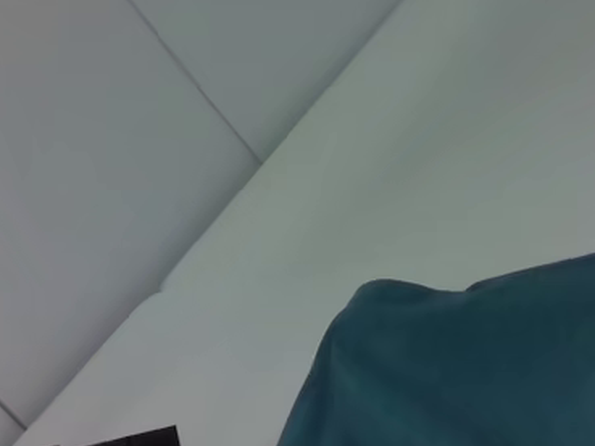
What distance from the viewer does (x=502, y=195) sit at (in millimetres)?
646

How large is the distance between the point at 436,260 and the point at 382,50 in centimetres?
53.7

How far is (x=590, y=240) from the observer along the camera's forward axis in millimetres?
536

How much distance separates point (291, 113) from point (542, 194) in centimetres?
56.6

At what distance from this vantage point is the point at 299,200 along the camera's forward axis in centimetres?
91.5

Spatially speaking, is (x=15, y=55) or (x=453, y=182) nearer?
(x=453, y=182)

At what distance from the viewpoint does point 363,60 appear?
1144 mm

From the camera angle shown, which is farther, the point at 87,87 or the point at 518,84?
the point at 87,87

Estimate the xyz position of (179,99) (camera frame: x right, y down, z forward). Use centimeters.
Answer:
(-12.9, -13.6, 106.1)

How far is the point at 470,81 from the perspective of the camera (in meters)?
0.858

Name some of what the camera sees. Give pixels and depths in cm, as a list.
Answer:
- shirt [536,408]: 45.7 cm

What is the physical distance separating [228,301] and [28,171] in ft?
0.890

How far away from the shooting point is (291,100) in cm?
114.6

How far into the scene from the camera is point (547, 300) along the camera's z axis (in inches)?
20.39

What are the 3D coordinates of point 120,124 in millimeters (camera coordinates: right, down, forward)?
(-187, -103, 1019)

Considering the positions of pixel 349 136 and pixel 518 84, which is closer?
pixel 518 84

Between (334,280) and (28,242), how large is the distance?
375mm

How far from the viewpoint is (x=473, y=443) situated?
46.3 centimetres
